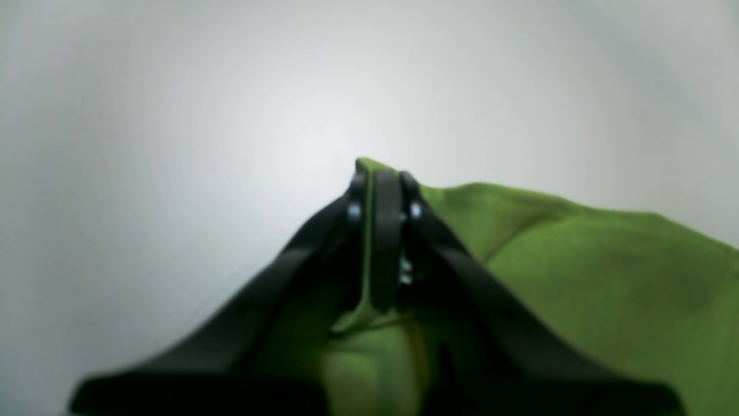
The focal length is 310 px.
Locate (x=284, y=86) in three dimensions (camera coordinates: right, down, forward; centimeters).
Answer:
(-3.9, -5.3, 13.4)

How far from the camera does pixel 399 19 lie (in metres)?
0.151

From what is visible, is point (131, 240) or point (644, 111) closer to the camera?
point (131, 240)

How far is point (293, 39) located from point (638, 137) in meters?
0.171

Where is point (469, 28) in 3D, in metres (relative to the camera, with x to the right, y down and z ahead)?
(0.047, -0.091, 0.155)

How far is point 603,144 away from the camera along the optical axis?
14.7cm

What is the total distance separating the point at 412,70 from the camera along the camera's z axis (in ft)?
0.474

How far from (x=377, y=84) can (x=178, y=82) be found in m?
0.084

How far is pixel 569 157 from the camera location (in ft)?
0.469

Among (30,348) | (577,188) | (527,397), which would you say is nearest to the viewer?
(527,397)

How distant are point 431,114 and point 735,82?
0.597 ft

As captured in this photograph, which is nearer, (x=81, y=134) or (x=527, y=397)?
(x=527, y=397)

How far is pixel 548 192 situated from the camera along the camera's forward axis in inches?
5.41

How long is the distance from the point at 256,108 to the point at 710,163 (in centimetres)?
21.9

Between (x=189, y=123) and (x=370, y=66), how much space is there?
80 millimetres

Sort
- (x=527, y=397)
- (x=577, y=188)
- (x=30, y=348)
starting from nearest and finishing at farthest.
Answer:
1. (x=527, y=397)
2. (x=30, y=348)
3. (x=577, y=188)

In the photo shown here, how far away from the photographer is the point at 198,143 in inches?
4.85

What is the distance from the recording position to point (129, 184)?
0.116m

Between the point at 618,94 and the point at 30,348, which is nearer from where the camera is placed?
the point at 30,348

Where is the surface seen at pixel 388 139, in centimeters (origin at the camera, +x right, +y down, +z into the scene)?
(0.5, -3.1, 13.4)

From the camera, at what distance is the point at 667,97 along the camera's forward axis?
160 mm

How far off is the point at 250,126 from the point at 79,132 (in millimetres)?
64

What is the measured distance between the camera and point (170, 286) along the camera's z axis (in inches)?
4.27
